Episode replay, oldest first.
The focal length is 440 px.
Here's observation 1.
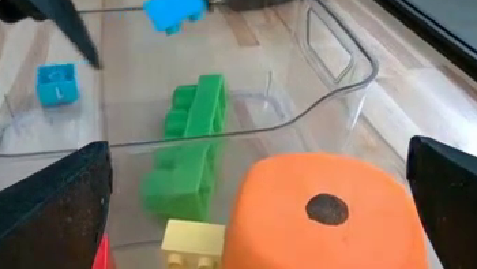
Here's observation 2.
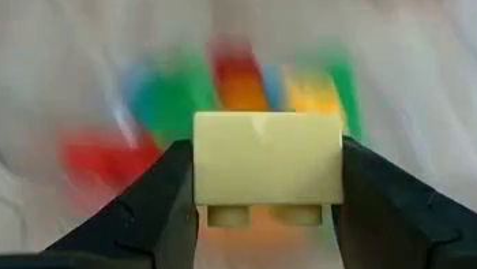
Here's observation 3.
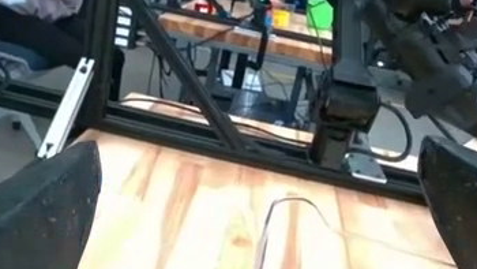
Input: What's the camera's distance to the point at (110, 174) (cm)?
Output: 56.2cm
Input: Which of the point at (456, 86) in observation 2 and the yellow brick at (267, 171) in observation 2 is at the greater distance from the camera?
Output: the point at (456, 86) in observation 2
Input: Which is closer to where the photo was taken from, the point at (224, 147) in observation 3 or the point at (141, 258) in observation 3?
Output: the point at (141, 258) in observation 3
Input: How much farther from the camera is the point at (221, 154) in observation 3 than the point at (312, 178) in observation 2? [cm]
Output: 56.1cm
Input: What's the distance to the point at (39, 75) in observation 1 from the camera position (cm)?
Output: 37.1cm
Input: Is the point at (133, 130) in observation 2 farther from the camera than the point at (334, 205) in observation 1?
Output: yes
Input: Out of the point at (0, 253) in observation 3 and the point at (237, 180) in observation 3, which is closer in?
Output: the point at (0, 253) in observation 3
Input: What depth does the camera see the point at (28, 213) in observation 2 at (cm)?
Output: 26.2cm
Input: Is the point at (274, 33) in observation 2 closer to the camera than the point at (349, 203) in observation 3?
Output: yes
